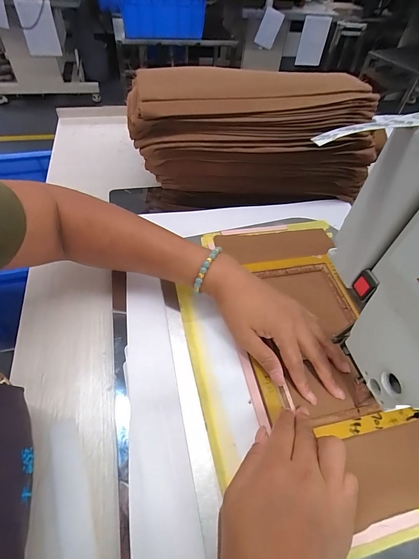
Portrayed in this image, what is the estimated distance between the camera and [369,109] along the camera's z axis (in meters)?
0.450

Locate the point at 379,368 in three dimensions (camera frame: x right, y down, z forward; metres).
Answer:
(0.135, 0.070, 0.237)

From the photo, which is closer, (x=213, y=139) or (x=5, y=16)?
(x=213, y=139)

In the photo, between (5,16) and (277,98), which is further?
(5,16)

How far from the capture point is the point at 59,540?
9.55 inches

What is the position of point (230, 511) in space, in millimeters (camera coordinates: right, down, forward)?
(15, 168, 216)

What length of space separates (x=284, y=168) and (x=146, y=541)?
19.48 inches

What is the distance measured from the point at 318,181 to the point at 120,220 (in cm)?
34.5

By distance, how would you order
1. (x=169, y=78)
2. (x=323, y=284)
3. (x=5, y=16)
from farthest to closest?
(x=5, y=16) > (x=169, y=78) > (x=323, y=284)

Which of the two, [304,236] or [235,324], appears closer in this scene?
[235,324]

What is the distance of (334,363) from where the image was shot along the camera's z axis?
333 millimetres

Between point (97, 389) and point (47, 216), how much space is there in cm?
19.2

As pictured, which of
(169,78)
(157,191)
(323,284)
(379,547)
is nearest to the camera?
(379,547)

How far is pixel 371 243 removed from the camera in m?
0.228

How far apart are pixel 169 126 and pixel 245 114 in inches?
4.48

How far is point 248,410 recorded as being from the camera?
307mm

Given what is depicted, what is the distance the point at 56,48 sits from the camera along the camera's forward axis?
2.188m

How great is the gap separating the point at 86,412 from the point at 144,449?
2.83 inches

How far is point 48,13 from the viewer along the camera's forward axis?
200.1 cm

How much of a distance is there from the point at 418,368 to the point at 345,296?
0.208 m

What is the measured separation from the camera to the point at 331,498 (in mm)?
212

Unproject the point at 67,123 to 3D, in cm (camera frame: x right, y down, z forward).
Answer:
(-32.0, -35.1, 67.4)

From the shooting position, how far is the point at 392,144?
0.631ft
